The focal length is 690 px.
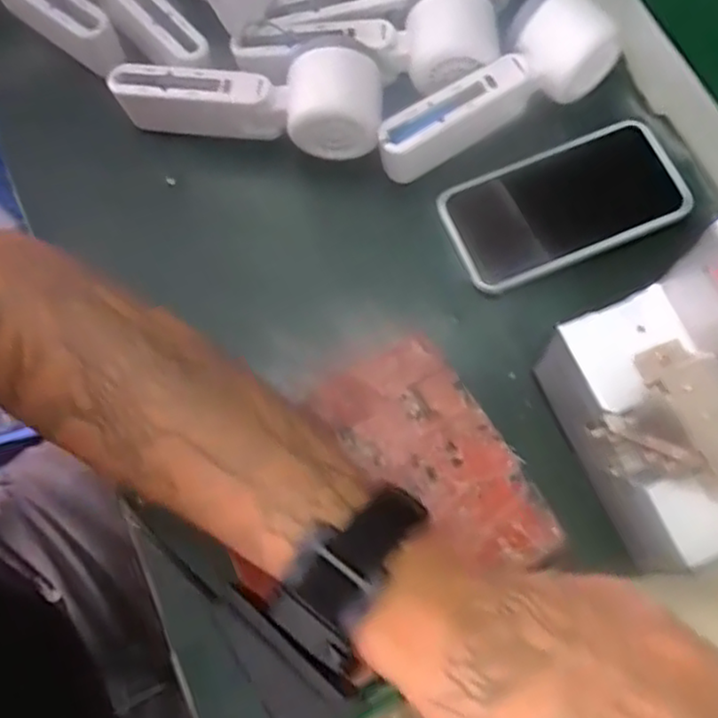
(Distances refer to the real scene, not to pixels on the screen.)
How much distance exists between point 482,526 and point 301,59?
296 mm

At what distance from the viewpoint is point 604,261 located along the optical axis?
16.36 inches

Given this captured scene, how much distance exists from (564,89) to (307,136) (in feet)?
0.548

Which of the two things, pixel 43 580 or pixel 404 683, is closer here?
pixel 404 683

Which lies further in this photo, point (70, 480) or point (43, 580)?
point (70, 480)

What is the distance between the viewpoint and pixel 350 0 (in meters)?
0.439

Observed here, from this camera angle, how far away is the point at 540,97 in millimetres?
430

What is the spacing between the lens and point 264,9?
0.439 metres

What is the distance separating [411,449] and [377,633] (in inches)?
4.60

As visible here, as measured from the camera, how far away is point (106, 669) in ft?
1.513

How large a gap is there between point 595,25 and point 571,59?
24mm

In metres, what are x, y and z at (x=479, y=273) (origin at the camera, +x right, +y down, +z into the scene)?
(0.077, -0.053, 0.421)

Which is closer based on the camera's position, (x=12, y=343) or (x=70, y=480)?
(x=12, y=343)

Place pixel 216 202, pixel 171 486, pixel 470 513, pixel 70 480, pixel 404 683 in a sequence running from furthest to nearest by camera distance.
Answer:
pixel 70 480 → pixel 216 202 → pixel 470 513 → pixel 171 486 → pixel 404 683

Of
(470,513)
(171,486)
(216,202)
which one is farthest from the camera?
(216,202)

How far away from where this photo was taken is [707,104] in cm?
60.7

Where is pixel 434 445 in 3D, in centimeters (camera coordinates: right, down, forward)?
(4.0, 4.4, 35.4)

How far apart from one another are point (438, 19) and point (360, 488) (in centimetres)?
30.9

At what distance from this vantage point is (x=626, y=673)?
0.751 feet

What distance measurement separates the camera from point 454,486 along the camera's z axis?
34.8 cm

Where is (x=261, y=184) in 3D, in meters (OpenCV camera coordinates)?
(-0.062, -0.117, 0.457)

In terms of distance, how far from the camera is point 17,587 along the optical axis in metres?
0.470

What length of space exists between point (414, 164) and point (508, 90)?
0.240 ft
